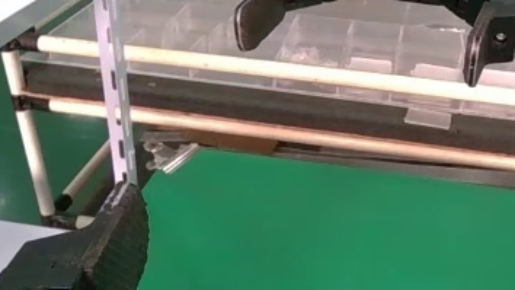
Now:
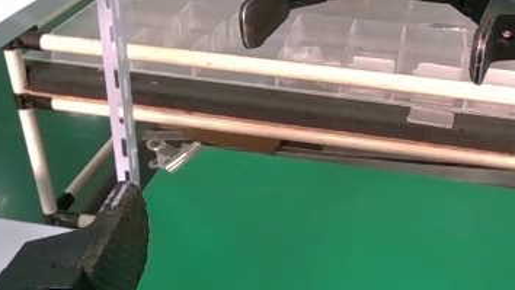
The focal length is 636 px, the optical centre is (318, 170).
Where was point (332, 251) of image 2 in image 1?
[329, 252]
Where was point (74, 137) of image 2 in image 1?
[72, 139]
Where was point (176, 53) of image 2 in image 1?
[174, 54]
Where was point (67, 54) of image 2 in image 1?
[65, 55]
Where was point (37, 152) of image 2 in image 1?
[34, 153]
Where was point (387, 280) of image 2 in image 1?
[384, 281]
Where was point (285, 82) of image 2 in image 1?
[283, 83]
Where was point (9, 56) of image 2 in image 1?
[6, 57]
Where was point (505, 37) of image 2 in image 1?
[499, 39]
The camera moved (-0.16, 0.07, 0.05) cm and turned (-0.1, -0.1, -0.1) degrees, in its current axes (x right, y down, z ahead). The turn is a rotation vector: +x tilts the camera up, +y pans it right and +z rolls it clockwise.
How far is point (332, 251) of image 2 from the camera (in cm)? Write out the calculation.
In image 1: (329, 252)
Lens distortion: small
Without the rotation = (329, 252) rotated by (0.1, 0.1, 0.1) degrees = (330, 251)
Disparity in x = 330 - 332 = -2 px, too small to triangulate
Estimated depth ≈ 70.4 cm
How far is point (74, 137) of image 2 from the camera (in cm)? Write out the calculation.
In image 1: (72, 139)
Lens distortion: small
Without the rotation = (72, 139) rotated by (0.1, 0.1, 0.1) degrees = (73, 137)
Disparity in x = 73 - 74 = -1 px, too small to triangulate
Estimated depth ≈ 233.1 cm
